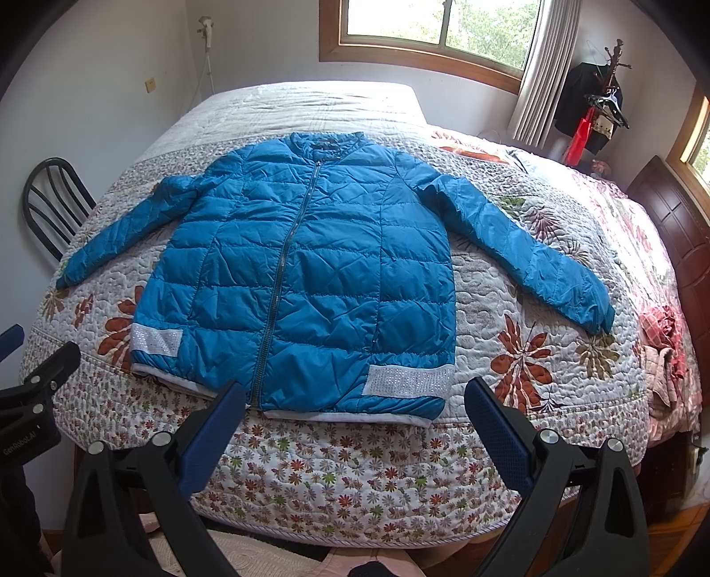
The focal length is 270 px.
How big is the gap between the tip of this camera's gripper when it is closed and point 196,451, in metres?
0.082

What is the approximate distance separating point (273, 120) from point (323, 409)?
0.805m

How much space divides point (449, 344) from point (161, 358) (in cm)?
35.3

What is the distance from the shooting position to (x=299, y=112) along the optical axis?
697 millimetres

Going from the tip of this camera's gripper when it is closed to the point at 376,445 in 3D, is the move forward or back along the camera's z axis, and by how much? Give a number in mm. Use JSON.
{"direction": "forward", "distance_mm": 139}

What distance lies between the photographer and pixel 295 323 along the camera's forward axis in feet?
1.022

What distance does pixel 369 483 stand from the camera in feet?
0.800

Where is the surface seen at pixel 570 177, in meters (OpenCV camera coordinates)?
(1.344, -0.779, 1.175)

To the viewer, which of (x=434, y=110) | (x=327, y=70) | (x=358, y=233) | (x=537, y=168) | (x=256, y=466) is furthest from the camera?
(x=434, y=110)

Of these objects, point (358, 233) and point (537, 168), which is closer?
point (358, 233)

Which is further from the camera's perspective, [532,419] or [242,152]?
[242,152]

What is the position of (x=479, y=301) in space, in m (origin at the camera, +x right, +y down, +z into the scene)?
(0.174, -0.001, 0.359)

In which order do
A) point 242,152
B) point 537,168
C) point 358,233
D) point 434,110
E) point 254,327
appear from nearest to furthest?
point 254,327 < point 358,233 < point 242,152 < point 537,168 < point 434,110

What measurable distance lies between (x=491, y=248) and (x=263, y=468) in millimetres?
436

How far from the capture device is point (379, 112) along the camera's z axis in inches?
27.98

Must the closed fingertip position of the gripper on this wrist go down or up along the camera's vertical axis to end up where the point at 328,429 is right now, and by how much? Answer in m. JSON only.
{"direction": "down", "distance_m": 0.103}

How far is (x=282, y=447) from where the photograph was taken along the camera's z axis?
0.259m

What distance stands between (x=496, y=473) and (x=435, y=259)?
297mm

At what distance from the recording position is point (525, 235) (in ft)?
1.490

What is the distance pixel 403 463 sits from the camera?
0.849 ft

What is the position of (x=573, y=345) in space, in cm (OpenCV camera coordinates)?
(37.8, 7.5, 35.9)

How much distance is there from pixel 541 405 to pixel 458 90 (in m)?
2.035

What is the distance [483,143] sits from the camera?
4.124 feet

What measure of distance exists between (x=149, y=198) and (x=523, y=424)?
70.9 centimetres

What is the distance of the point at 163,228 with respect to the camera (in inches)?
16.85

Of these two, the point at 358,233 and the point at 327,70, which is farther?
the point at 327,70

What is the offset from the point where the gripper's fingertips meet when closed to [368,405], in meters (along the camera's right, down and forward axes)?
(0.012, 0.070, 0.141)
